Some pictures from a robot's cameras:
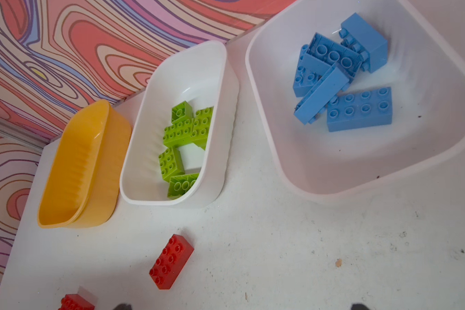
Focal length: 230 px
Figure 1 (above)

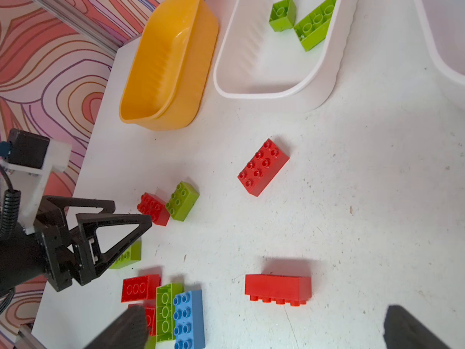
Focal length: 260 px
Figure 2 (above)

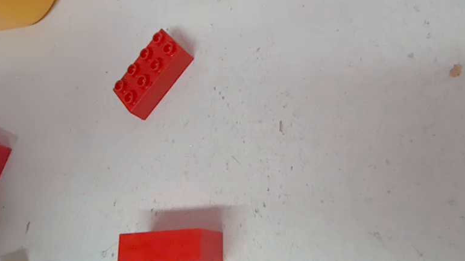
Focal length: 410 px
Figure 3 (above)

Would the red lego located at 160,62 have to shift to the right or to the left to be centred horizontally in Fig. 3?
Right

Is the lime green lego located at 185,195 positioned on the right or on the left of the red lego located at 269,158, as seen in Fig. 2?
Left

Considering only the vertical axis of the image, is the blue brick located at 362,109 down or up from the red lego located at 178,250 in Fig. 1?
Up

